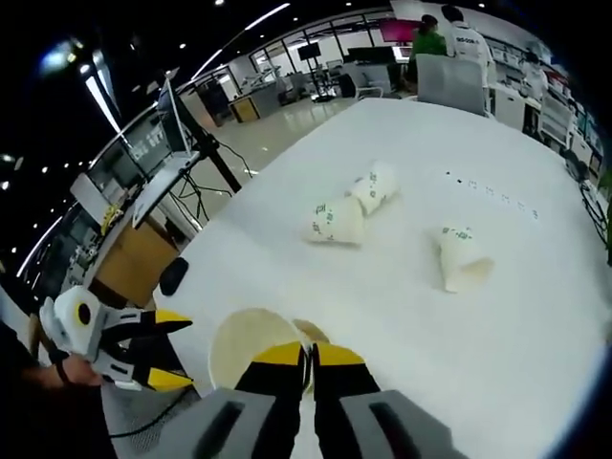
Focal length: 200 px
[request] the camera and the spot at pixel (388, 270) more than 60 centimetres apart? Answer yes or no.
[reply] No
